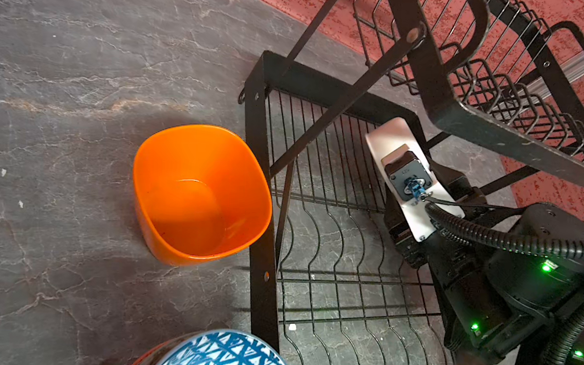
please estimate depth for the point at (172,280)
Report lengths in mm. 302
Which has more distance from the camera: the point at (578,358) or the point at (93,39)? point at (93,39)
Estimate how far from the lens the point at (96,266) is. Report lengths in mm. 274
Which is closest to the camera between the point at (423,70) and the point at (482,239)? point at (423,70)
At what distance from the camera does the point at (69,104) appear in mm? 317
